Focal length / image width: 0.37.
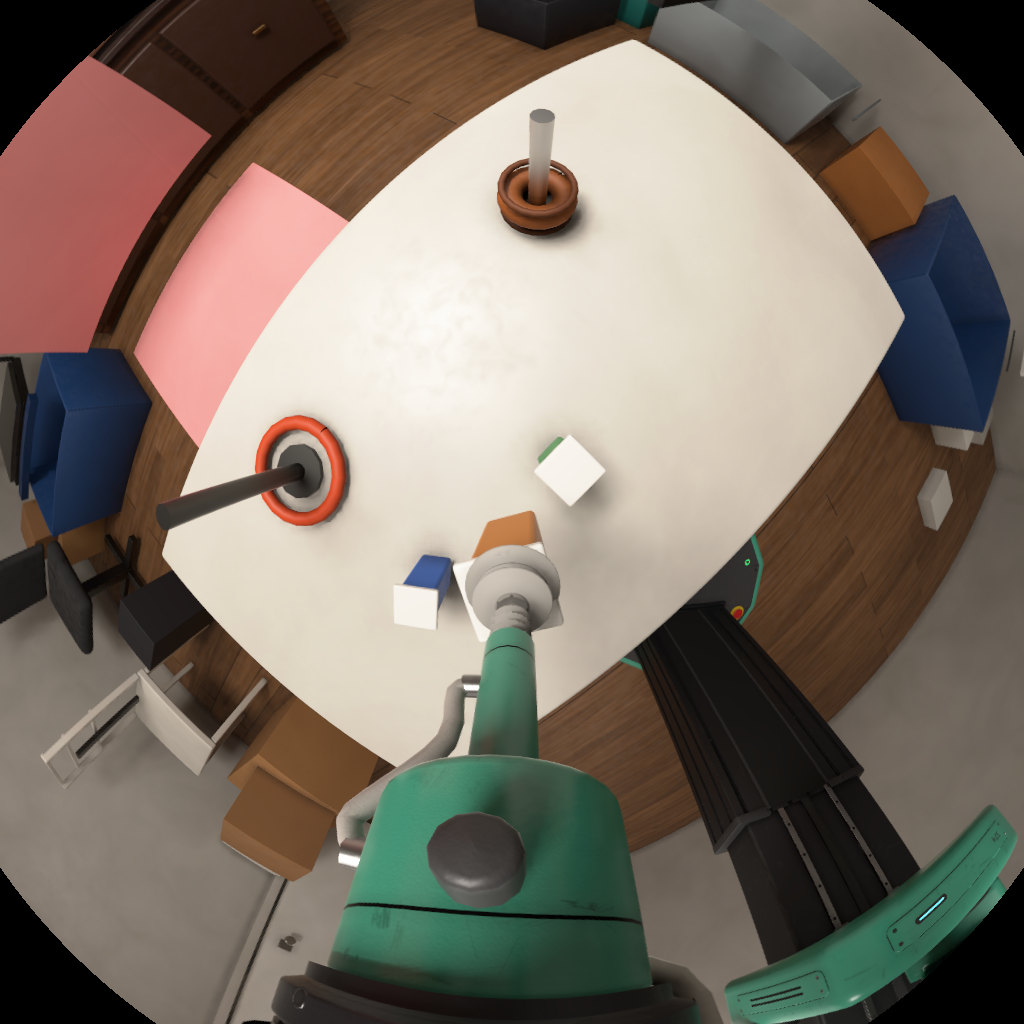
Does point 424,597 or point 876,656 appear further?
point 876,656

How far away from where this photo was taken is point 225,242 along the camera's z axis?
0.476m

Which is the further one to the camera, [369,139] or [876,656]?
[876,656]

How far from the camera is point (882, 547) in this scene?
115.2 centimetres

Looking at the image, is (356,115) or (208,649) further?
(208,649)

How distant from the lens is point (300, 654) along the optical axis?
19.02 inches

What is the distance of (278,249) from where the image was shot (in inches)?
19.25

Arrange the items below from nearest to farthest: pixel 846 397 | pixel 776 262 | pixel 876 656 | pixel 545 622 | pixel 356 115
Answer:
1. pixel 545 622
2. pixel 776 262
3. pixel 846 397
4. pixel 356 115
5. pixel 876 656

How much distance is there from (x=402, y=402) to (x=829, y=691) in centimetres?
236.4

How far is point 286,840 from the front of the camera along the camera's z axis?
2.472 ft

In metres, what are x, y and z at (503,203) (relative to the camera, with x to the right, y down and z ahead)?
(-0.009, -0.321, 0.299)

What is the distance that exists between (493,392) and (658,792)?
2.163m

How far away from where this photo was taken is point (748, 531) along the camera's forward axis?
415 millimetres

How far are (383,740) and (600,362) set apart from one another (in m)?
0.641

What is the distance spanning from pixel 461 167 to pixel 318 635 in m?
0.648

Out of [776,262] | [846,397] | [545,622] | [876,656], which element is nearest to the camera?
[545,622]

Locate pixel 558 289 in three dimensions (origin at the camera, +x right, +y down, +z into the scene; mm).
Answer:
(50, -240, 354)

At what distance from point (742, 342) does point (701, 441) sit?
137 mm

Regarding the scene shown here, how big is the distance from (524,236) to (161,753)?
2.600m

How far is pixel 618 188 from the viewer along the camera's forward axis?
31.5cm

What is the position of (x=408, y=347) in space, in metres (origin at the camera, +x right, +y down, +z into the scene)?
(-0.113, -0.180, 0.374)

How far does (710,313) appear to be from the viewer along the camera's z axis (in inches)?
13.83

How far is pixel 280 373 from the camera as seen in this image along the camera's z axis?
38.2 cm
